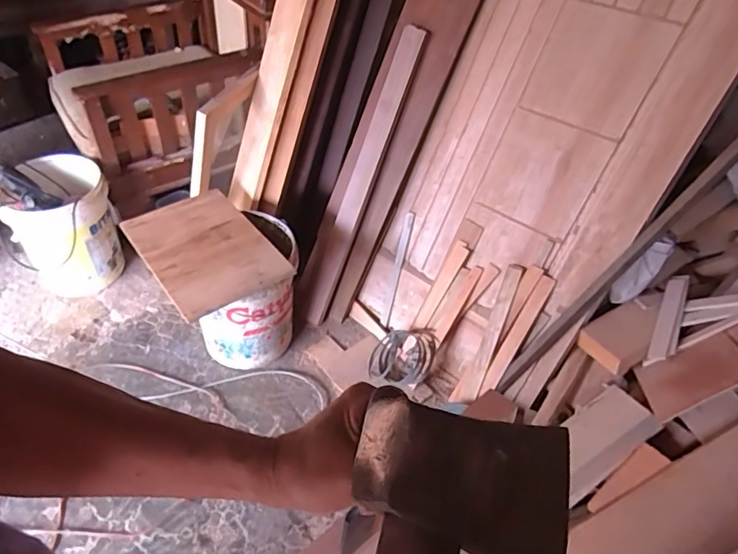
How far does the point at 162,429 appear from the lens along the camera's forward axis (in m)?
0.33

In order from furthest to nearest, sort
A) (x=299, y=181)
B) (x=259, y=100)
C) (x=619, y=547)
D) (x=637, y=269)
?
(x=299, y=181), (x=259, y=100), (x=637, y=269), (x=619, y=547)

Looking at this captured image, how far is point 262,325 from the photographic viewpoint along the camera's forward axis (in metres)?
1.36

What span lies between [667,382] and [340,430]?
1081mm

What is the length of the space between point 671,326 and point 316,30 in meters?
1.12

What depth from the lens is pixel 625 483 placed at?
114.1 centimetres

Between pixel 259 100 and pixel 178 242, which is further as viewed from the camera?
pixel 259 100

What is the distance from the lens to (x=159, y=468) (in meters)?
0.32

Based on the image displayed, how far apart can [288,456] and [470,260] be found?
1.18 meters

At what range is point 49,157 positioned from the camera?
154.3 centimetres

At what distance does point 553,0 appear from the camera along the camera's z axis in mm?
1232

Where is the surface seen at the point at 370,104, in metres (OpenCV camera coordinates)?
(0.001, -0.481, 1.451)

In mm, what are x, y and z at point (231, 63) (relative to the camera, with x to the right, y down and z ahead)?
(-454, -705, 1674)

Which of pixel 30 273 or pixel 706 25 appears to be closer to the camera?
pixel 706 25

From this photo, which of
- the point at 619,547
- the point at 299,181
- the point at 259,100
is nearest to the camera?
the point at 619,547

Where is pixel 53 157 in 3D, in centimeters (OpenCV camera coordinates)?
(-99.1, -37.6, 154.2)

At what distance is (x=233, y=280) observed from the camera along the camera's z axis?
1223 millimetres

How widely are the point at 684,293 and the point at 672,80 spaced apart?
1.667 feet

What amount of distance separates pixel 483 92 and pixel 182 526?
1296 mm

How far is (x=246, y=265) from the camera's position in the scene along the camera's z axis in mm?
1261

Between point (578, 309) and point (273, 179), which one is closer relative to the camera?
point (578, 309)

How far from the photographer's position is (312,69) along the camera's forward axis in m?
1.36

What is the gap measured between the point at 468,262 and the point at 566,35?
58.6 cm
